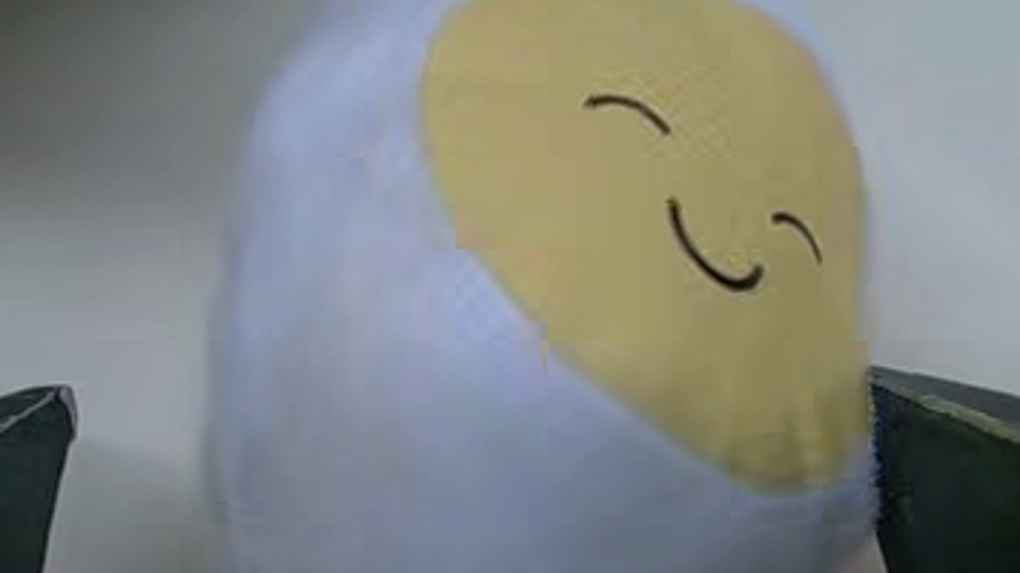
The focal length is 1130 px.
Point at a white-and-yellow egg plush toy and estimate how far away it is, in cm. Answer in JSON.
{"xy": [551, 382], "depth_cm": 7.6}
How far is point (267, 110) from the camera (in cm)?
10.0
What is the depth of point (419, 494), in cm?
7.7
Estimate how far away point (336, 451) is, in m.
0.081
